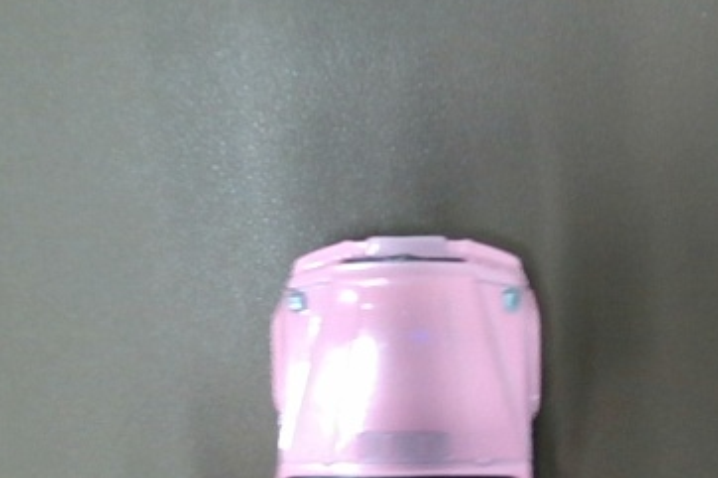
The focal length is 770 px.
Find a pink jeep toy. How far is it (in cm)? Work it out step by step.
Location: (405, 338)
Edge pixels: (273, 400), (537, 394)
Size in pixels = √((537 - 273)² + (400 - 394)²) = 264 px
Actual size ≈ 5.0 cm
Depth = focal length × actual size / size in pixels = 770 × 5.0 / 264 = 14.6 cm
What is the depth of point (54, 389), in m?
0.166
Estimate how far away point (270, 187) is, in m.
0.162
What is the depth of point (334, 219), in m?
0.163
